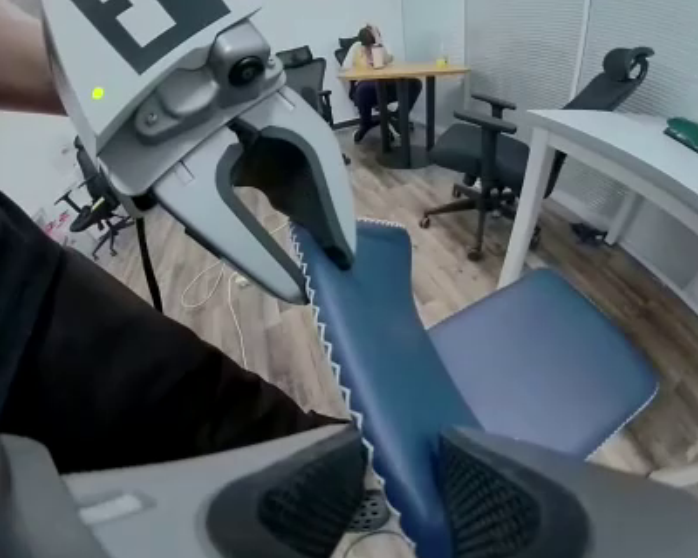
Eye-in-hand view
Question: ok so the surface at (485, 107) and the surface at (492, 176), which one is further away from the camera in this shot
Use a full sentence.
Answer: Comparing how far the surface at (485, 107) and the surface at (492, 176) are from the camera, the farther is the surface at (485, 107).

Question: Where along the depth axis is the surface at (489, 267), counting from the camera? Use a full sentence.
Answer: The surface at (489, 267) has a depth from the camera of 1.165 metres.

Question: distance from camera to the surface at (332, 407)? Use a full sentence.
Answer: From the look of it, the surface at (332, 407) is 0.896 metres from the camera.

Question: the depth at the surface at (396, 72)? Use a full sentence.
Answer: Measured from the camera, the surface at (396, 72) is 1.483 metres away.

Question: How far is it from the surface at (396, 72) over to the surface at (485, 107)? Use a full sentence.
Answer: Between the surface at (396, 72) and the surface at (485, 107), the distance is 0.851 metres.

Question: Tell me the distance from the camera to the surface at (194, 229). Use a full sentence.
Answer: The surface at (194, 229) sits 0.119 metres from the camera.

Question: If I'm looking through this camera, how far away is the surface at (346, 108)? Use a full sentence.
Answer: The depth at the surface at (346, 108) is 2.908 metres.

